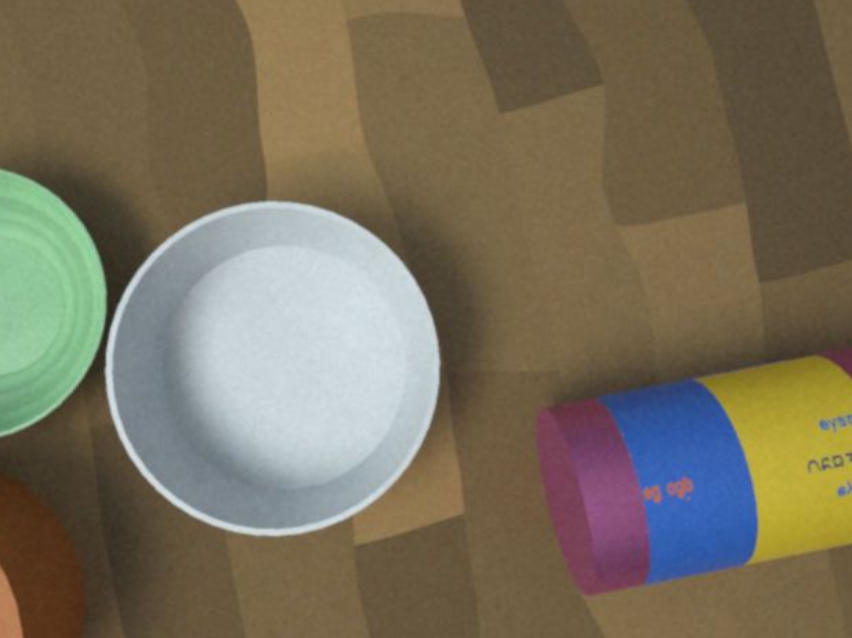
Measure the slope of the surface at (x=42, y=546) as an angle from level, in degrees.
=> Around 90°
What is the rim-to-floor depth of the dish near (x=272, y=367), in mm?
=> Around 31mm
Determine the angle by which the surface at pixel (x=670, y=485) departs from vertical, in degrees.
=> Around 83°
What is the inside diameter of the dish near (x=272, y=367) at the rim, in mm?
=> Around 92mm
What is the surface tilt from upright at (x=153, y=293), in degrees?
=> Around 12°
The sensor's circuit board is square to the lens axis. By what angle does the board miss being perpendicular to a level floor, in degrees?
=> Around 85°
